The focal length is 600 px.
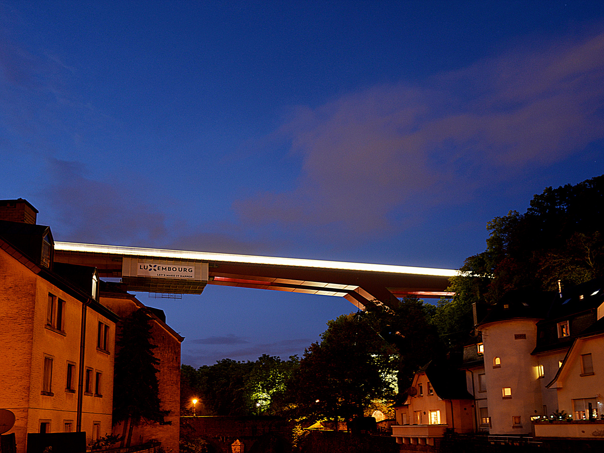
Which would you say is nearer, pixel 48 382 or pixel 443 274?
pixel 48 382

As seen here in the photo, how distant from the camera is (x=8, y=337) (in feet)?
69.1

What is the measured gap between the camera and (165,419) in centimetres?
4235

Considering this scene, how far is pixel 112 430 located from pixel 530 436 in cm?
2288

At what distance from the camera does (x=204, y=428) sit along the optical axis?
64.7 metres

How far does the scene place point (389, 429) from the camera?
5255 cm

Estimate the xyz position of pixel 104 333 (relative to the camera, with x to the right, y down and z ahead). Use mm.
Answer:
(-10300, 5584, 31401)

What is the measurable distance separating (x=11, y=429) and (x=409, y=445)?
28.0 meters

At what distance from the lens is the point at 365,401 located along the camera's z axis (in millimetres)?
49150

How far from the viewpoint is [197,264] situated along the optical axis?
2439 inches

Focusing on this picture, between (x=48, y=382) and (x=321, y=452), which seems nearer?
(x=48, y=382)

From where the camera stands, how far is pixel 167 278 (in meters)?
61.3

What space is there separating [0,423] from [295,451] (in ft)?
150

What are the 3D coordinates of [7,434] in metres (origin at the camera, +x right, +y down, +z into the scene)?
(-8.66, 6.13, 17.74)

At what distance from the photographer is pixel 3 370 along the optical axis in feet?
68.2

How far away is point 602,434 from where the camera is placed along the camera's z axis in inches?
992

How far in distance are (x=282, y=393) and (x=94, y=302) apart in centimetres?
4527

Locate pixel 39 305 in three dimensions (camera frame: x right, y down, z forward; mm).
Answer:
(-9598, 2890, 22025)

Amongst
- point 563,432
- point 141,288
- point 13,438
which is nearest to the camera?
point 13,438

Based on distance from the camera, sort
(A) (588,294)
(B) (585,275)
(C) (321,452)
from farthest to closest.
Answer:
(C) (321,452)
(B) (585,275)
(A) (588,294)

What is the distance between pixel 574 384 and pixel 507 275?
1988 centimetres

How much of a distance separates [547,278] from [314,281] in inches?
1149

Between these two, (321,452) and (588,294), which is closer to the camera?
(588,294)
